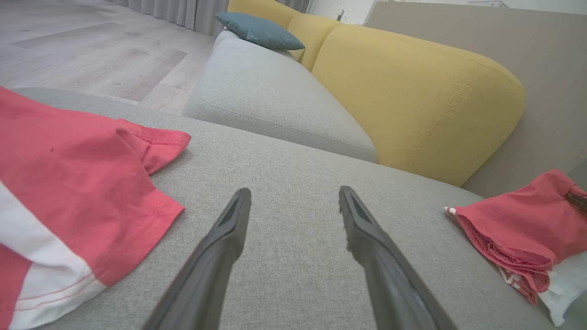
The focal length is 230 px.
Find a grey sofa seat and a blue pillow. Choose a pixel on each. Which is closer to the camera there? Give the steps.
Grey sofa seat: pixel (296, 283), depth ≈ 17.9 cm
Blue pillow: pixel (257, 30), depth ≈ 139.9 cm
Comparison: 17.9 < 139.9
Answer: grey sofa seat
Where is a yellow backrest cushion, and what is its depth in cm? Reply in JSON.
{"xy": [433, 99], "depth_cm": 60.1}
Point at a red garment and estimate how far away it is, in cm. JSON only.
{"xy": [88, 216], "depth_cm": 13.7}
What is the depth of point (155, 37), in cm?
200.5
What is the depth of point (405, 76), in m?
0.708
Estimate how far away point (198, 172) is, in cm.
24.0
